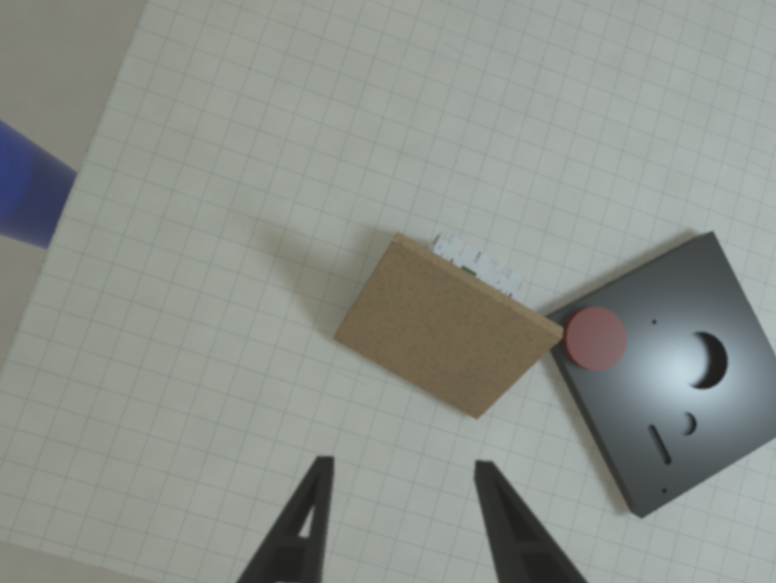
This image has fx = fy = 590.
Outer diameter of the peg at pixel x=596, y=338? 2.0 inches
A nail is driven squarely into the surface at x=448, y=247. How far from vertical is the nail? 0 deg
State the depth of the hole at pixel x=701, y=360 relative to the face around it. 0.6 inches
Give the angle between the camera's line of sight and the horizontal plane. 82 deg
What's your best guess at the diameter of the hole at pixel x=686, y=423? 0.8 inches
